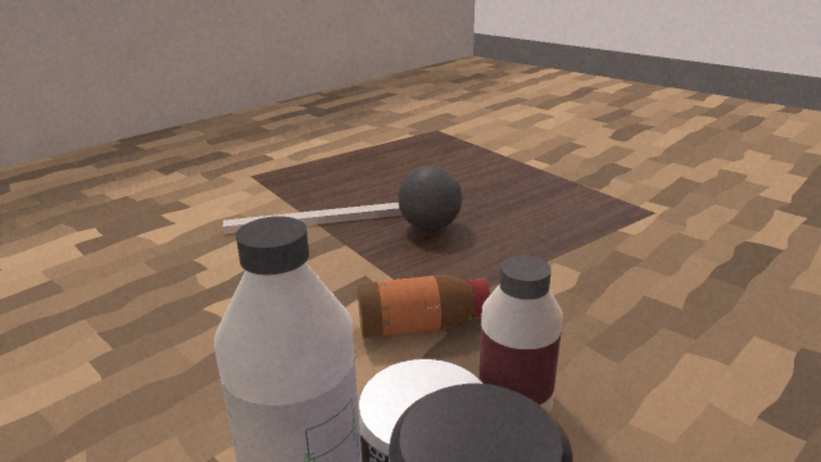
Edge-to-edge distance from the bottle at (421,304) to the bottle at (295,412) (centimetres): 11
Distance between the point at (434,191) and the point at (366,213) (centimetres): 10
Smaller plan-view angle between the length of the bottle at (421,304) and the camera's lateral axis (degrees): 9
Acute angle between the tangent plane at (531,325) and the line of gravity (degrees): 30
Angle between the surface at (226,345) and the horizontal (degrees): 61
